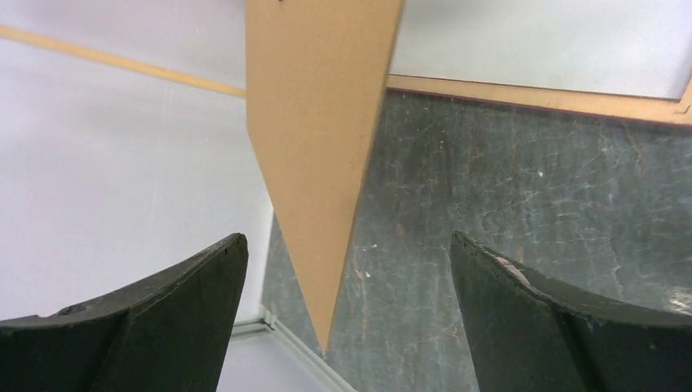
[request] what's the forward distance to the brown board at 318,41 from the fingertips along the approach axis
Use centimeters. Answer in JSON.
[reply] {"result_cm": 14.2}
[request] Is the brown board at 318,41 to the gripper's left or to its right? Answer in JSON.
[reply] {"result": "left"}
